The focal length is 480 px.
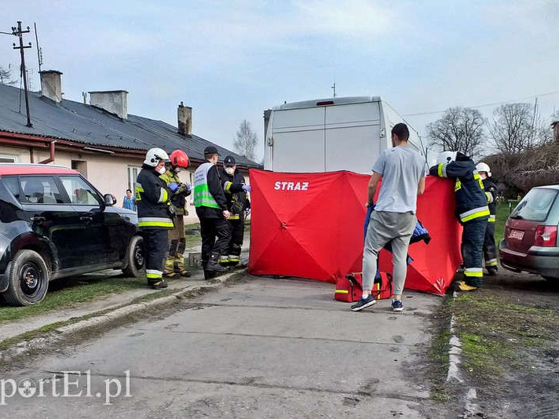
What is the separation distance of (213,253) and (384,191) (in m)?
3.23

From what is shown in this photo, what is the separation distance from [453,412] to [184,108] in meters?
29.4

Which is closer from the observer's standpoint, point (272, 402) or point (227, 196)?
point (272, 402)

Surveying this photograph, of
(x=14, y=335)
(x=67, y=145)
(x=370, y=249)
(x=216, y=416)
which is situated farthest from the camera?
(x=67, y=145)

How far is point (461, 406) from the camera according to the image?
3082 millimetres

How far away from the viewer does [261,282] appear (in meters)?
7.74

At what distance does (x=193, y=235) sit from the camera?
16692 mm

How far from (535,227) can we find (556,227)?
10.7 inches

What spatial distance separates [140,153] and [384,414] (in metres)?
17.5

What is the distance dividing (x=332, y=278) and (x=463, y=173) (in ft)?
8.13

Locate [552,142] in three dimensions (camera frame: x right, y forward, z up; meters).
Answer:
(15.62, 27.27, 3.84)

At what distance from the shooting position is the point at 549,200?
22.5 ft

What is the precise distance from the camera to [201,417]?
3018 mm

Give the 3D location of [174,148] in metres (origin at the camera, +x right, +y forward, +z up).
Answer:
(-5.11, 23.74, 2.97)

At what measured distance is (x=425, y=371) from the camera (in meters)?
3.74

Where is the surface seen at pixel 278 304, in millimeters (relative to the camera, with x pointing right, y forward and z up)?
(-14, 6182, -1210)

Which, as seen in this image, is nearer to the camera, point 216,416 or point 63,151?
point 216,416

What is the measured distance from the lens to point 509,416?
117 inches

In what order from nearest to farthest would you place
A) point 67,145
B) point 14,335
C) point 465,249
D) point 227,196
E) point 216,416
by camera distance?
point 216,416 → point 14,335 → point 465,249 → point 227,196 → point 67,145

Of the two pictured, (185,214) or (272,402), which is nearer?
(272,402)

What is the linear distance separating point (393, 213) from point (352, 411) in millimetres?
2885

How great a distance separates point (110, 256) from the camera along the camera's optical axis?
7563 mm

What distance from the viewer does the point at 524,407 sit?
121 inches
